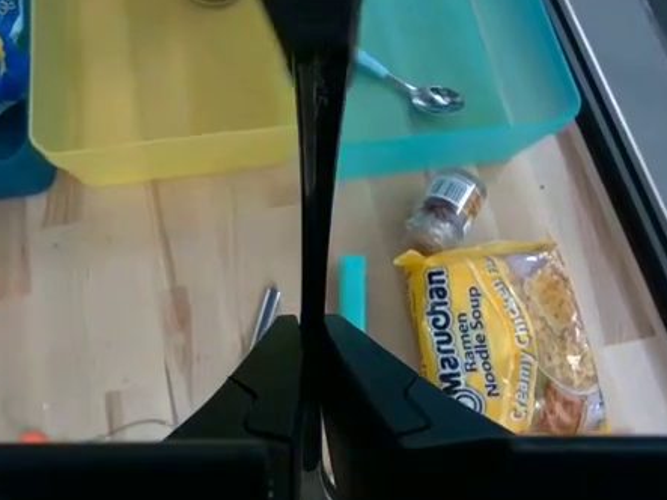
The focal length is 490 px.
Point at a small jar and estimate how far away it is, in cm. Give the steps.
Position in the image: (444, 210)
Opposite edges: (424, 248), (469, 173)
Span in pixels = √((469 - 424)² + (248 - 173)²) = 87 px
Physical span ≈ 6.2 cm
Depth = focal length · physical span / span in pixels = 490 · 6.2 / 87 = 34.9 cm
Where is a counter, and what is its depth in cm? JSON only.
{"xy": [139, 292], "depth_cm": 35.5}
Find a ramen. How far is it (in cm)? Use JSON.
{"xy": [515, 338], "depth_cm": 31.0}
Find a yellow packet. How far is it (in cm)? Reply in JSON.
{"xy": [473, 335], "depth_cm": 31.2}
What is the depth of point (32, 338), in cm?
34.4
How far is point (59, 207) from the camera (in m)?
0.373
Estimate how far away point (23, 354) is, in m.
0.341
